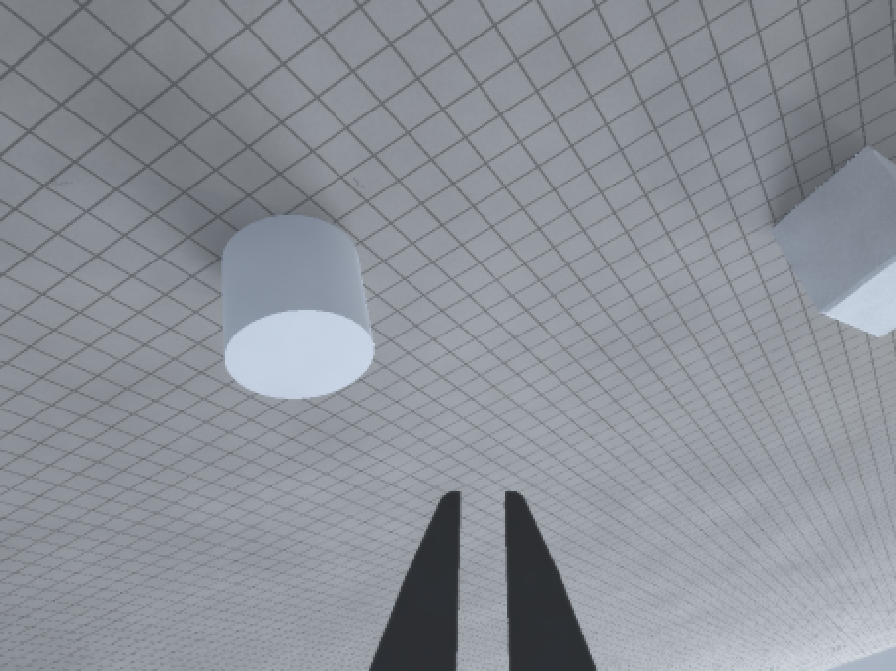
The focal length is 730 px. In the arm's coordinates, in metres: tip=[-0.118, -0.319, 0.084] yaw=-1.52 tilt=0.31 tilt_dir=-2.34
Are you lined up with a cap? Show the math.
Cap: pixel (295, 308)
Where the gripper would land: (409, 192)
Offset right in the picture ≈ -0.030 m
Offset up in the picture ≈ -0.001 m
Picture right, in the arm's axes = (cos(yaw), sin(yaw)) = (cos(-1.52), sin(-1.52)) = (0.051, -0.999)
Picture up, in the arm's axes = (-sin(yaw), cos(yaw)) = (0.999, 0.051)
Move = offset right × picture right + offset up × picture up = -0.030 × (0.051, -0.999) + (-0.001) × (0.999, 0.051) = (-0.003, 0.030) m
Target = tip + move = (-0.118, -0.319) + (-0.003, 0.030) = (-0.121, -0.289) m
Distance to move = √((-0.003)² + 0.030²) = 0.030 m
Lined up (within 0.02 m)? 0.030 ≥ 0.02, so no
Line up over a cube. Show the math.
Cube: pixel (875, 245)
Where the gripper would land: (409, 192)
Offset right in the picture ≈ 0.122 m
Offset up in the picture ≈ -0.016 m
Picture right, in the arm's axes = (cos(yaw), sin(yaw)) = (cos(-1.52), sin(-1.52)) = (0.051, -0.999)
Picture up, in the arm's axes = (-sin(yaw), cos(yaw)) = (0.999, 0.051)
Move = offset right × picture right + offset up × picture up = 0.122 × (0.051, -0.999) + (-0.016) × (0.999, 0.051) = (-0.010, -0.123) m
Target = tip + move = (-0.118, -0.319) + (-0.010, -0.123) = (-0.128, -0.442) m
Distance to move = √((-0.010)² + (-0.123)²) = 0.123 m
Already lined up (within 0.02 m)? 0.123 ≥ 0.02, so no
